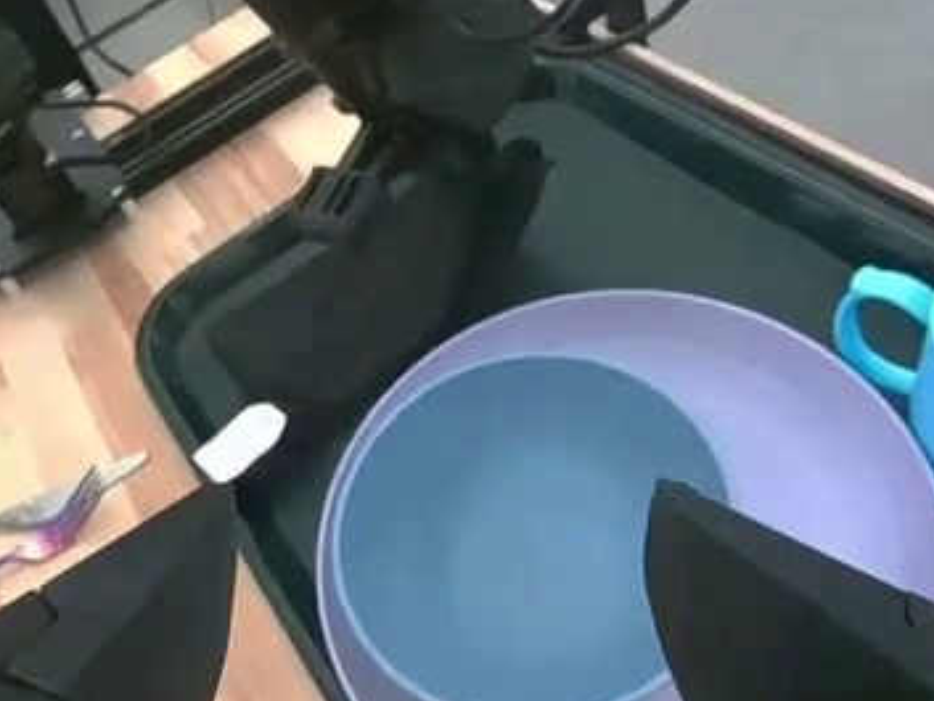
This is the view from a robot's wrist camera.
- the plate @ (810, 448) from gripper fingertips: 32 cm
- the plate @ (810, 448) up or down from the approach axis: down
